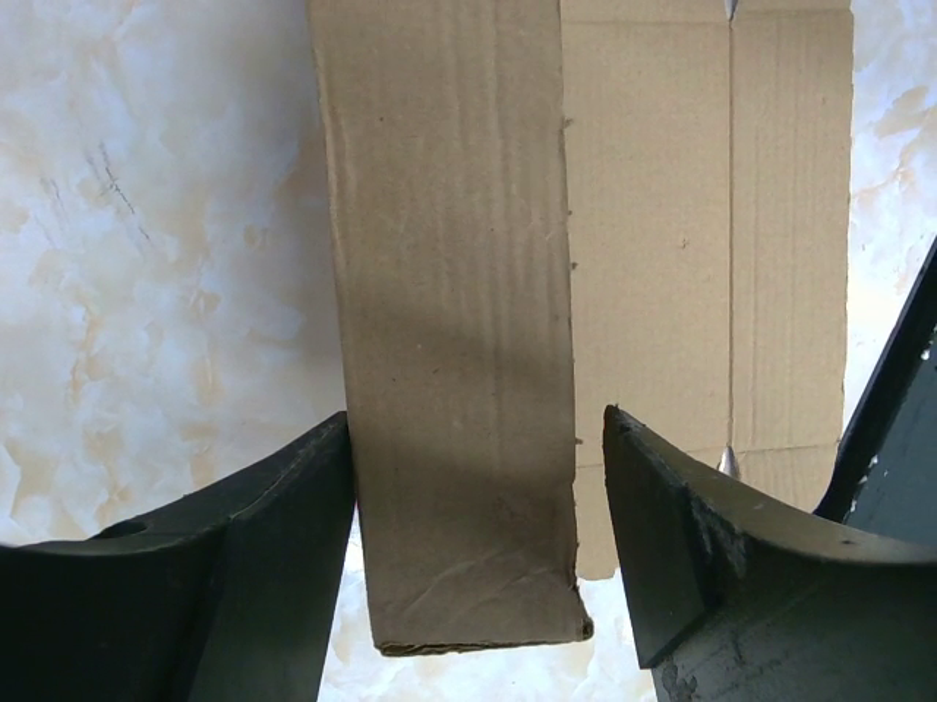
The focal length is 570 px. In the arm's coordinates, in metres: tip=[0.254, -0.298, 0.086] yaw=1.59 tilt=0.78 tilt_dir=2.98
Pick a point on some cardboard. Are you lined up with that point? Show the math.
Cardboard: pixel (441, 94)
Where the gripper would land if lowered straight down: (479, 425)
Offset right in the picture ≈ -0.012 m
Offset up in the picture ≈ 0.074 m
Picture right, in the arm's axes = (cos(yaw), sin(yaw)) = (cos(1.59), sin(1.59)) = (-0.019, 1.000)
Picture up, in the arm's axes = (-sin(yaw), cos(yaw)) = (-1.000, -0.019)
Move = offset right * picture right + offset up * picture up = -0.012 * (-0.019, 1.000) + 0.074 * (-1.000, -0.019) = (-0.074, -0.013) m
New position = tip + move = (0.254, -0.298) + (-0.074, -0.013) = (0.180, -0.311) m
Distance to move = sqrt((-0.074)^2 + (-0.013)^2) = 0.075 m
Lined up (within 0.02 m)? 0.075 >= 0.02, so no
